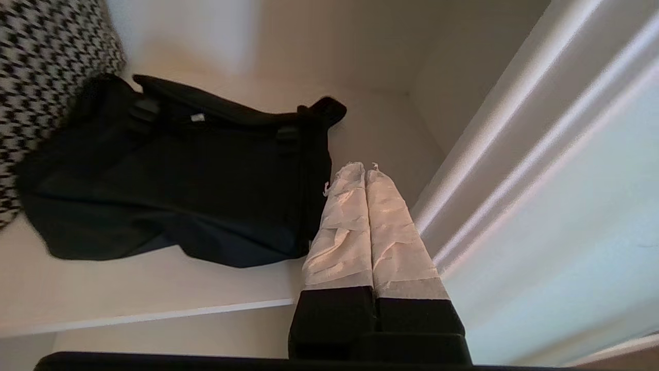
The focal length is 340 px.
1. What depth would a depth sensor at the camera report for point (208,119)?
about 47.1 centimeters
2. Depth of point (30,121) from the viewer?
about 33.5 centimeters
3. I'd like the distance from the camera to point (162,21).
about 58.6 centimeters
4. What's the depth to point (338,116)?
about 68.0 centimeters
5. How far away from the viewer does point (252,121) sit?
about 47.9 centimeters
